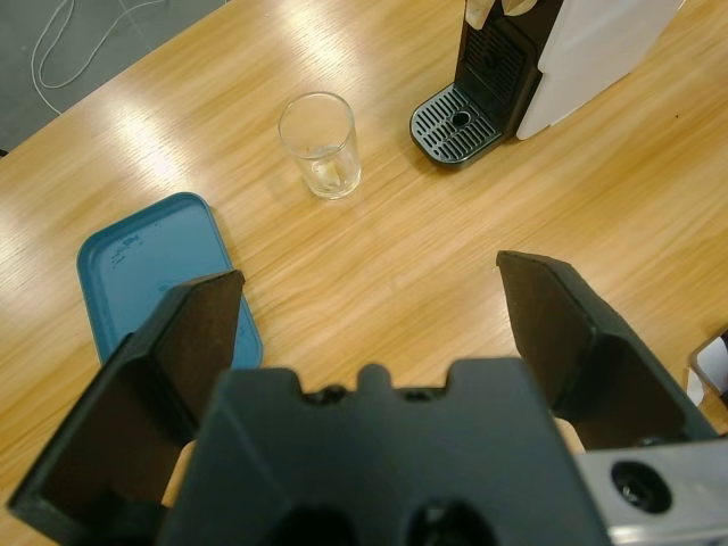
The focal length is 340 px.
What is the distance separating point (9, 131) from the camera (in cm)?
143.8

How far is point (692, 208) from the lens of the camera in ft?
1.131

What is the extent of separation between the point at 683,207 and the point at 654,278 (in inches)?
3.38

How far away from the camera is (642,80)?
1.245ft

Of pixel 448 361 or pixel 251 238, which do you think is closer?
pixel 448 361

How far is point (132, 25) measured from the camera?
1476mm

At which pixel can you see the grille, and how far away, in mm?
(455, 120), 366 mm

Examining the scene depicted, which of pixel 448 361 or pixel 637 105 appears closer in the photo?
pixel 448 361

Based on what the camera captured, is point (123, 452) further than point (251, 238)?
No

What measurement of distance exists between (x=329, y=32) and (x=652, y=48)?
394 millimetres

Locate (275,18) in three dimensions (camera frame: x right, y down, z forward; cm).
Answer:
(-12.8, -36.9, 44.8)

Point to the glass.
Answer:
(321, 141)

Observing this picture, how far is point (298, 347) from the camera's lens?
1.173 ft

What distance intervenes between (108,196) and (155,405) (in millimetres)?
464

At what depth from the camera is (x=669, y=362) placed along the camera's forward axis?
319mm

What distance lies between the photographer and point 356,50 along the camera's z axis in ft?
1.395

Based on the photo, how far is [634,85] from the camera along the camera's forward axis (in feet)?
1.243

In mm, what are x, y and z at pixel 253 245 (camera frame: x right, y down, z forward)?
(-135, -57, 386)

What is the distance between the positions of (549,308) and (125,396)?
0.103m
